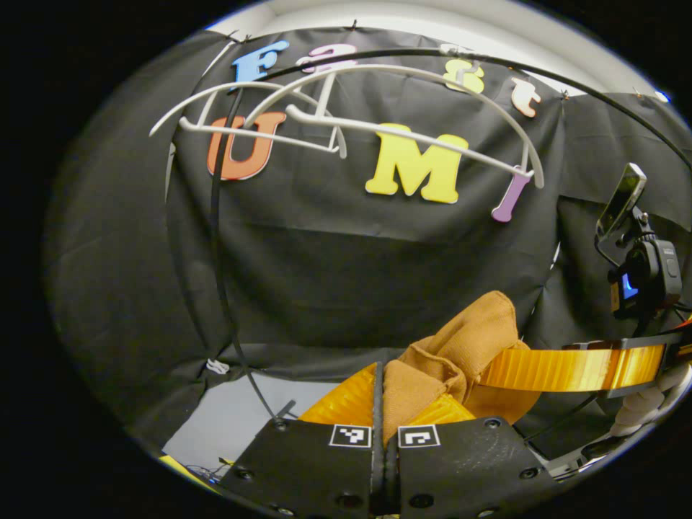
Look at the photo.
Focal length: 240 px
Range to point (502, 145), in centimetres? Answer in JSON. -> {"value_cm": 62.2}
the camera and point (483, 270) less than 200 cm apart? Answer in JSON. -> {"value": true}
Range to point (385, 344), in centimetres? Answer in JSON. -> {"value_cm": 99.7}
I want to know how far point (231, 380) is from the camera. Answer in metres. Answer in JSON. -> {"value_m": 1.020}
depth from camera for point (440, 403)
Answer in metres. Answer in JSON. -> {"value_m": 0.080}
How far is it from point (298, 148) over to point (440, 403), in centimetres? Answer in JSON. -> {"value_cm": 77.1}
